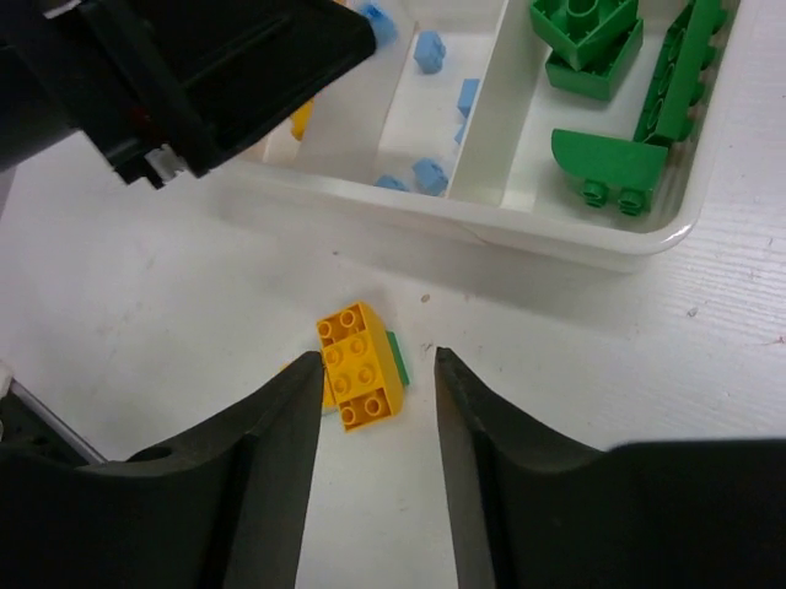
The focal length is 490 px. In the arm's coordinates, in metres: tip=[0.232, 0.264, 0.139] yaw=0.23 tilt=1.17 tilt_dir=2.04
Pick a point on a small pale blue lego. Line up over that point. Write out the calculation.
Small pale blue lego: pixel (430, 48)
Spot straight below the gripper: (494, 380)
Error right in the image ~ -0.016 m
Error up in the image ~ 0.182 m
Image right, in the arm's axes = (cos(yaw), sin(yaw)) = (cos(0.23), sin(0.23)) = (0.974, 0.228)
Image up, in the arm's axes = (-sin(yaw), cos(yaw)) = (-0.228, 0.974)
Move = error right * image right + error up * image up = -0.016 * (0.974, 0.228) + 0.182 * (-0.228, 0.974) = (-0.057, 0.174) m
Target = tip + move = (0.232, 0.264) + (-0.057, 0.174) = (0.175, 0.438) m
Length of the move = sqrt((-0.057)**2 + 0.174**2) = 0.183 m
Already lined up (within 0.02 m)? 0.183 >= 0.02, so no
